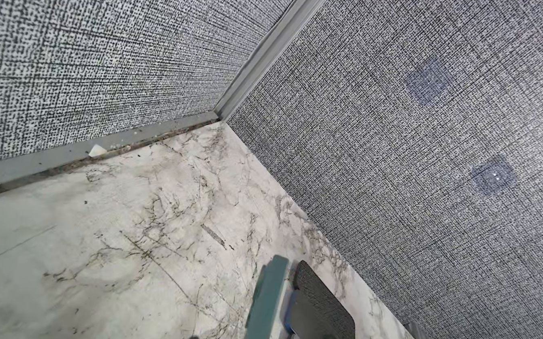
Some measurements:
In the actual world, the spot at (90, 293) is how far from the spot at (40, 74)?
about 17.7 cm

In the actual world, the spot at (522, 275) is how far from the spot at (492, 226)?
about 13.9 cm

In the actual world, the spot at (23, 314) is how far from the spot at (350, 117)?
about 60.3 cm

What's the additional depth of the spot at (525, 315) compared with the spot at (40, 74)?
about 41.8 cm

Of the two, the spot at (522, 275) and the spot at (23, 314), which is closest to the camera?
the spot at (23, 314)

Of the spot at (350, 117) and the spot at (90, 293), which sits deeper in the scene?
the spot at (350, 117)

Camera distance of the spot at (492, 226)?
about 61.4 cm

